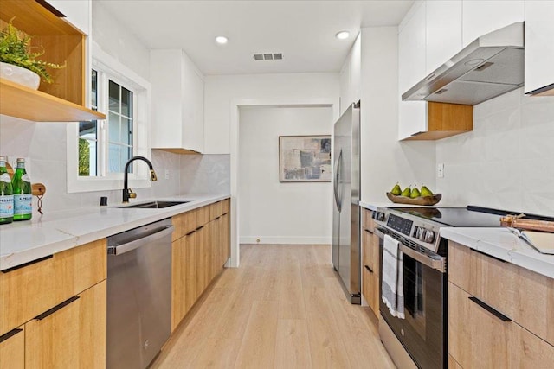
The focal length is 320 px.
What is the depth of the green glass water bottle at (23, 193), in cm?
154.4
